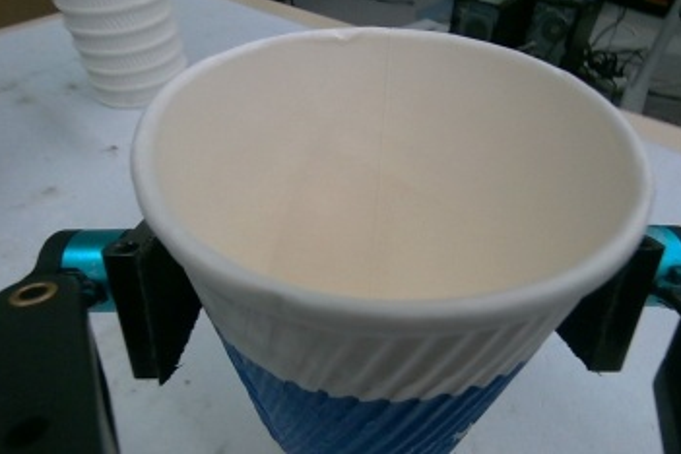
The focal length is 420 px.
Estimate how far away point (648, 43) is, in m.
1.77
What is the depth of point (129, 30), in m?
0.29
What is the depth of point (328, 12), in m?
2.25
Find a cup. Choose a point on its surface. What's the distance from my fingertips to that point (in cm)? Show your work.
Where the fingertips would meet: pixel (360, 253), depth ≈ 11.2 cm
Cup: pixel (121, 24), depth ≈ 29.0 cm
Forward = object depth − fingertip depth = 29.0 − 11.2 = 17.8 cm
Right of the fingertips ≈ -15.2 cm
Down from the fingertips ≈ -14.6 cm
Total distance = √(forward² + right² + down²) = √(17.8² + (-15.2)² + (-14.6)²) = 27.6 cm
